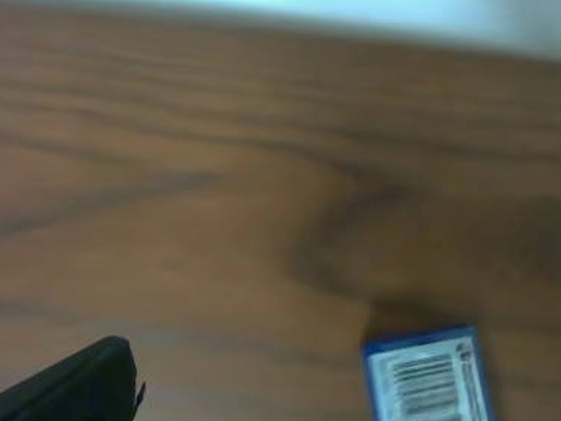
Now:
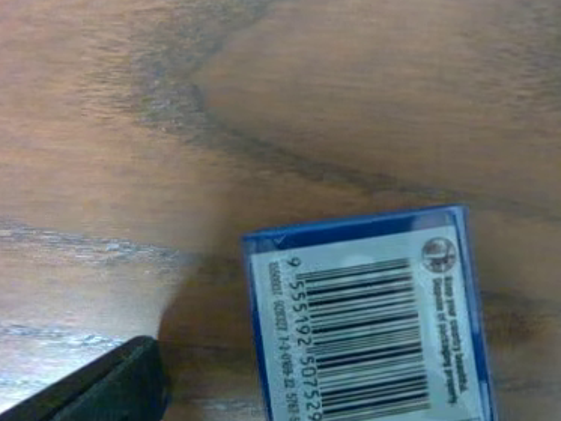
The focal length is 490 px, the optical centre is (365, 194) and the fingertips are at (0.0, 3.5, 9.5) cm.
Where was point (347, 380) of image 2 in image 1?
[422, 420]
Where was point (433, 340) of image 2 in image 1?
[464, 396]
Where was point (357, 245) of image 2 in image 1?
[423, 348]
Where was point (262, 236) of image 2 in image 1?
[374, 345]
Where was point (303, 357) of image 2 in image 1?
[398, 408]
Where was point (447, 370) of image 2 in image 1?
[471, 412]
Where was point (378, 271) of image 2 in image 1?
[434, 361]
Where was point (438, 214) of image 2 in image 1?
[463, 330]
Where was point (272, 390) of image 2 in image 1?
out of view
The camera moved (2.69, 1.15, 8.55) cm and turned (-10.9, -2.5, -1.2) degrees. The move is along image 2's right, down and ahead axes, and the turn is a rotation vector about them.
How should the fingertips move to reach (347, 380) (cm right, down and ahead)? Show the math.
In image 1: (422, 420)
Lens distortion: small
With the camera's turn undone = (422, 420) rotated by (10.9, 2.5, 1.2) degrees = (436, 317)
Disparity in x = 436 − 347 = 89 px
Pixels from centre = 436 − 365 = 71 px
Depth = (focal length × move right − pixels from centre × move ahead) / disparity = (490 × 2.69 − 71 × 8.55) / 89 = (1318.1 − 607.05) / 89 = 711.05 / 89 = 8.0 cm
Right of the camera = (x − centre x) × depth / focal length = (347 − 365) × 8.0 / 490 = -0.3 cm
Down from the camera = (y − centre y) × depth / focal length = (380 − 194) × 8.0 / 490 = 3.0 cm
Offset = (right, down, depth) − fingertips = (-0.3, 3.0, 8.0) − (0.0, 3.5, 9.5) = (-0.3, -0.5, -1.5) cm
Between the fingers? yes
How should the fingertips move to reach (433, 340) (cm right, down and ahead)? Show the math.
In image 1: (464, 396)
Lens distortion: small
With the camera's turn undone = (464, 396) rotated by (10.9, 2.5, 1.2) degrees = (477, 297)
Disparity in x = 477 − 433 = 44 px
Pixels from centre = 477 − 365 = 112 px
Depth = (focal length × move right − pixels from centre × move ahead) / disparity = (490 × 2.69 − 112 × 8.55) / 44 = (1318.1 − 957.6) / 44 = 360.5 / 44 = 8.2 cm
Right of the camera = (x − centre x) × depth / focal length = (433 − 365) × 8.2 / 490 = 1.1 cm
Down from the camera = (y − centre y) × depth / focal length = (340 − 194) × 8.2 / 490 = 2.4 cm
Offset = (right, down, depth) − fingertips = (1.1, 2.4, 8.2) − (0.0, 3.5, 9.5) = (1.1, -1.1, -1.3) cm
Between the fingers? maybe
